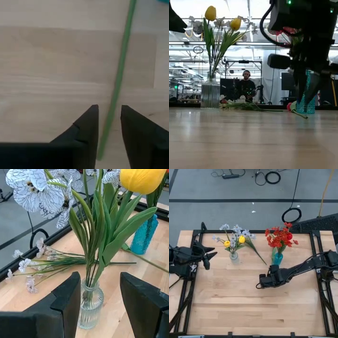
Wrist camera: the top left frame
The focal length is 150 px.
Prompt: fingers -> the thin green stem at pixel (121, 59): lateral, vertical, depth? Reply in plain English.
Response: Expressed in the hand's own frame, the displacement to the thin green stem at pixel (121, 59) is 13mm right, 28mm up and 41mm forward.

